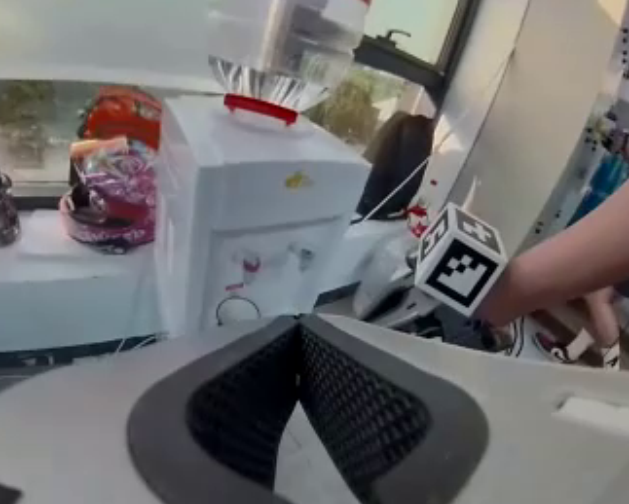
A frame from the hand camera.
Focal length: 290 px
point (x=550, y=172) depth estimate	1.013 meters
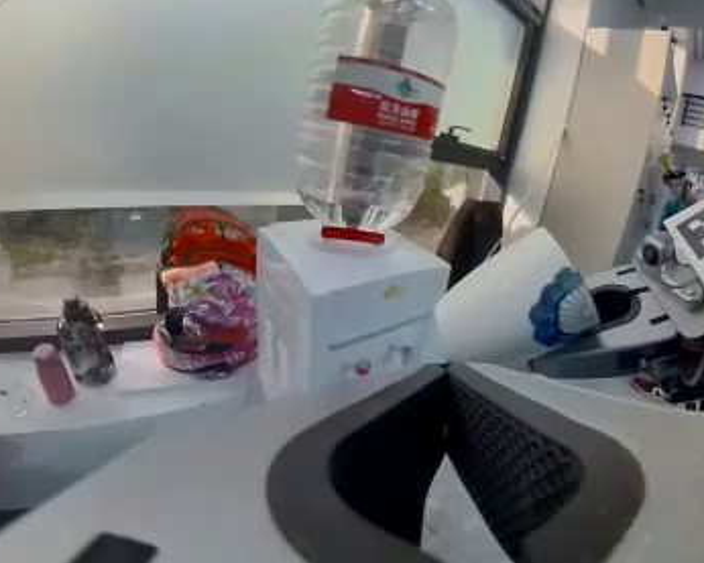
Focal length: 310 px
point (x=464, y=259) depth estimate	1.323 meters
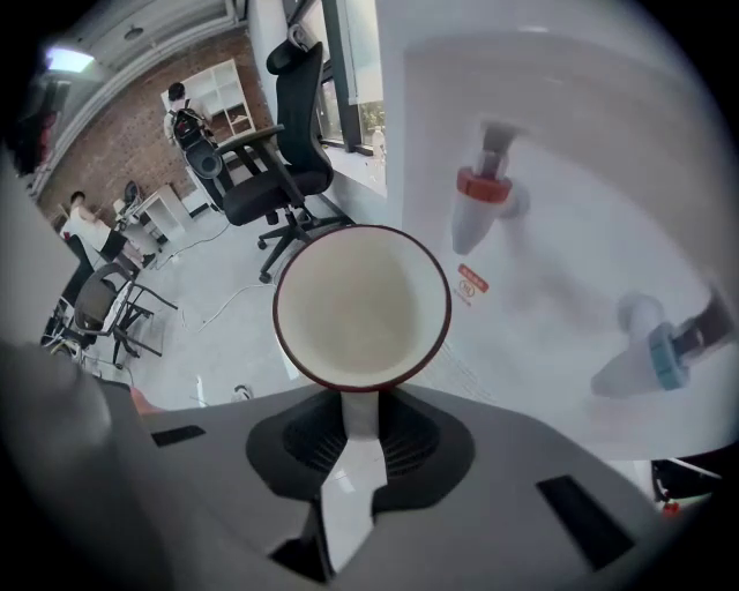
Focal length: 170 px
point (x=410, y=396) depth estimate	0.076 meters
